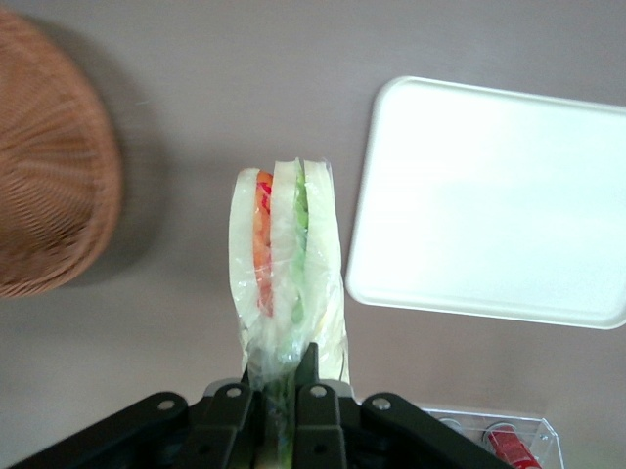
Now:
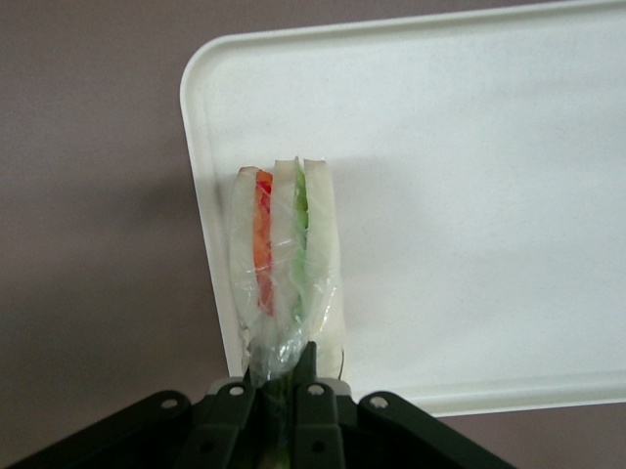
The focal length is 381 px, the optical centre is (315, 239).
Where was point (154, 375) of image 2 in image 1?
hidden
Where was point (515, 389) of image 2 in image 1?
[501, 307]
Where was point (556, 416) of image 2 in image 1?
[518, 329]
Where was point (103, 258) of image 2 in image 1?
hidden
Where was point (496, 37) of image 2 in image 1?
[543, 105]
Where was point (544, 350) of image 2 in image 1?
[522, 286]
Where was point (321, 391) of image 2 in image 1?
on the gripper
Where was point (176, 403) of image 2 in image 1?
on the gripper
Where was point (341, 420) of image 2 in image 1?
on the gripper
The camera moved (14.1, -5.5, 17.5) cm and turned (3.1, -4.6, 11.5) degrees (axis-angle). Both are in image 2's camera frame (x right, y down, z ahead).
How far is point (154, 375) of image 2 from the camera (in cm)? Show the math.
In image 1: hidden, so can't triangulate
Depth by eye ≈ 28.5 cm
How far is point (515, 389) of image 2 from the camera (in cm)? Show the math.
In image 1: (501, 307)
Lens distortion: small
Without the rotation = (501, 307) rotated by (-3.1, 4.6, -11.5) degrees = (555, 288)
Shift in y = 288 - 389 = -101 px
Pixels from centre = 288 - 239 = 49 px
Depth = (focal length · move down - pixels from centre · move ahead) / shift = (381 · (-5.5) - 49 · 17.5) / (-101) = (-2095.5 - 857.5) / (-101) = -2953 / (-101) = 29.2 cm
